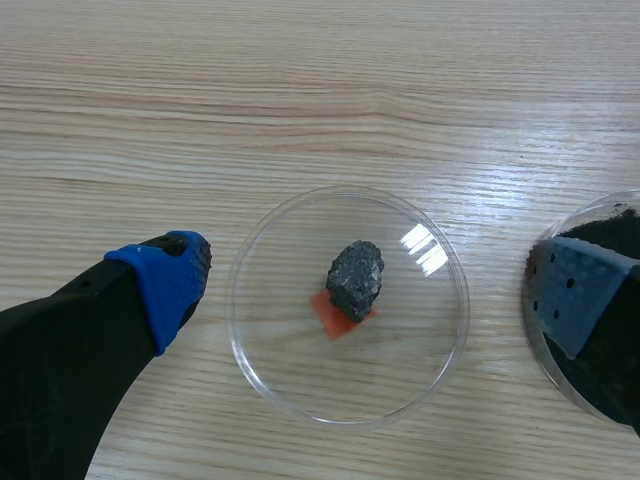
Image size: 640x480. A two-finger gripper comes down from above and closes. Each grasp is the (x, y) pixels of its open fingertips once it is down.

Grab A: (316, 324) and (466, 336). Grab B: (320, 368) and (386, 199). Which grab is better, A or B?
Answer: B

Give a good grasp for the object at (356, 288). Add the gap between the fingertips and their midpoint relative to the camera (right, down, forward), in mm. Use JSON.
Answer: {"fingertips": [[305, 265], [405, 299]], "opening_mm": 42, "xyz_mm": [12, 14, 158]}

